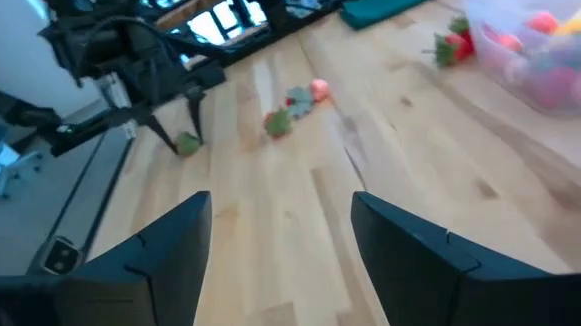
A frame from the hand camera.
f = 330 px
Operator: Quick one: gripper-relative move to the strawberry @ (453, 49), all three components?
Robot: 20.4 centimetres to the right; 3.5 centimetres up; 28.4 centimetres forward.
